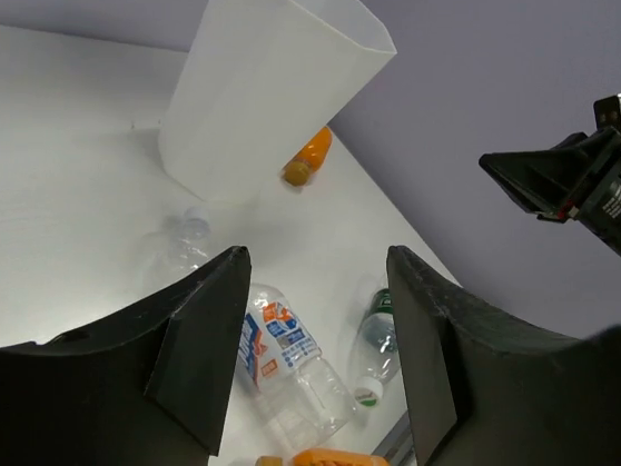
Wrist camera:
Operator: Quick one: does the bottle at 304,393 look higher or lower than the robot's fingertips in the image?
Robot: The bottle at 304,393 is lower in the image.
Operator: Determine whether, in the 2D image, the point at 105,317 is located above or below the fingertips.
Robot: In the 2D image, the point at 105,317 is below the fingertips.
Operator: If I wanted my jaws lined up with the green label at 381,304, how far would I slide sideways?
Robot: 69 millimetres to the right or so.
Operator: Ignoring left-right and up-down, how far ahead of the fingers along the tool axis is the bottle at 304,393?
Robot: Approximately 36 millimetres.
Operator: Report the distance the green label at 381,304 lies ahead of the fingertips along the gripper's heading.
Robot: 177 millimetres in the pointing direction.
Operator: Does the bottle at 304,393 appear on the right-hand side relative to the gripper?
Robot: No.
